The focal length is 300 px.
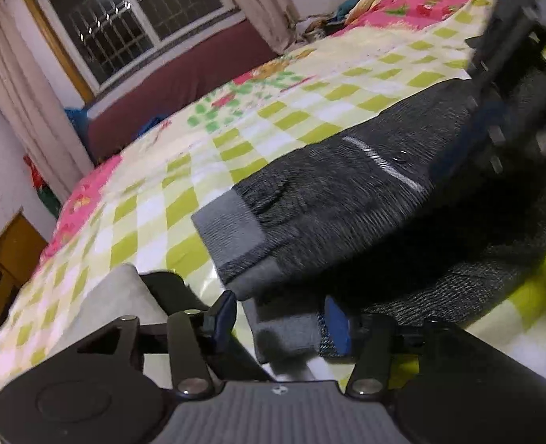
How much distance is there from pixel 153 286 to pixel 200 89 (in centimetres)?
201.6

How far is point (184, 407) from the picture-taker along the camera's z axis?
2.02 inches

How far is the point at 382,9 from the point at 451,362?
1246 mm

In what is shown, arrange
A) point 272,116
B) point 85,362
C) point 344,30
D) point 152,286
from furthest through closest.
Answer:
point 344,30 → point 272,116 → point 152,286 → point 85,362

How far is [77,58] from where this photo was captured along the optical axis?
5.878 ft

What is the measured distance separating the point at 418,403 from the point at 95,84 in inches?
105.82

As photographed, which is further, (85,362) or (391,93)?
(391,93)

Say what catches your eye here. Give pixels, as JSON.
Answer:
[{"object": "barred night-dark window", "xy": [134, 18]}, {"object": "checkered-quilted bed", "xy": [237, 112]}]

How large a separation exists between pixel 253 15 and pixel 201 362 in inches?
90.48

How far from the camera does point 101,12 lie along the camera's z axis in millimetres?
1691

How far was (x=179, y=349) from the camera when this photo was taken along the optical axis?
76 mm

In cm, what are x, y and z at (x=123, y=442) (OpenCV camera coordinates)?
(-2.8, 4.0, 3.8)

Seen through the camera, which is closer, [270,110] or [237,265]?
[237,265]

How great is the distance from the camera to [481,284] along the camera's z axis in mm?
141

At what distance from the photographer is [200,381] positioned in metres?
0.061

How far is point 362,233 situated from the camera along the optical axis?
14.7 cm

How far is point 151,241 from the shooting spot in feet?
1.226

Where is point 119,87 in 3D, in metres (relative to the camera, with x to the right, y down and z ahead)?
(-1.185, -1.038, 1.897)
